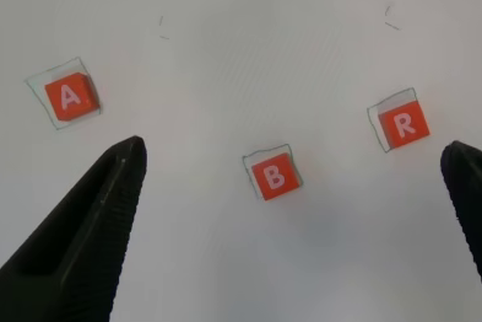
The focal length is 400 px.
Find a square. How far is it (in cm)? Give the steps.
Location: (396, 117)
Edges: (374, 129), (421, 110)
Size in the image = √((421 - 374)² + (129 - 110)²) = 51 px
Actual size ≈ 3.9 cm
Distance from the camera = focal length · actual size / size in the image = 400 · 3.9 / 51 = 30.6 cm
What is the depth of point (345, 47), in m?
0.321
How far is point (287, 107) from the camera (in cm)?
32.4
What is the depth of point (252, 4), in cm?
32.0
